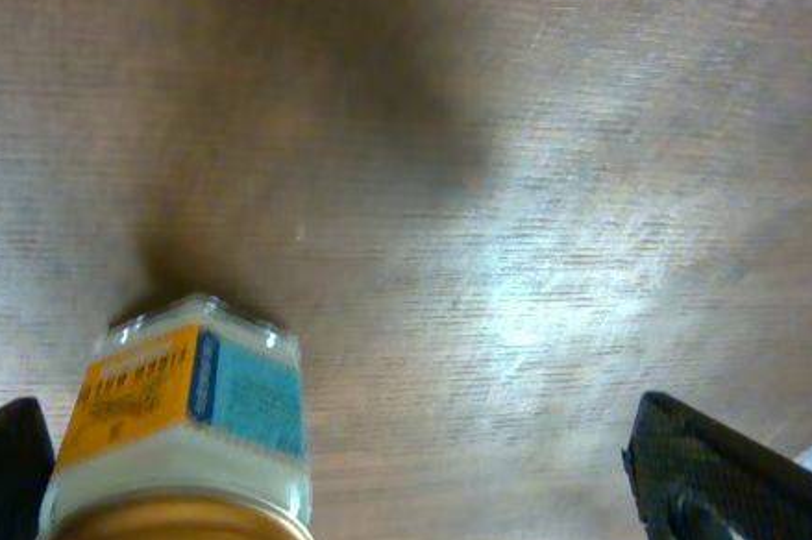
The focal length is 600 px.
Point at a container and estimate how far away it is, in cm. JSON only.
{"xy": [182, 463], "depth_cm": 8.6}
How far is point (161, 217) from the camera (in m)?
0.11
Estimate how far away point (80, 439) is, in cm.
9.4
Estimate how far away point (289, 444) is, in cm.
10.0
